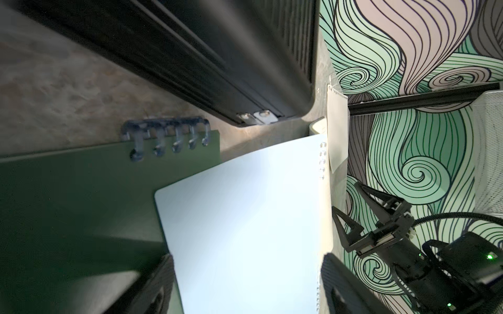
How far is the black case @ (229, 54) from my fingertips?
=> 0.092 m.
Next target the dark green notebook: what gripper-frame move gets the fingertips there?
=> Left: 0.062 m, up: 0.034 m and back: 0.016 m.
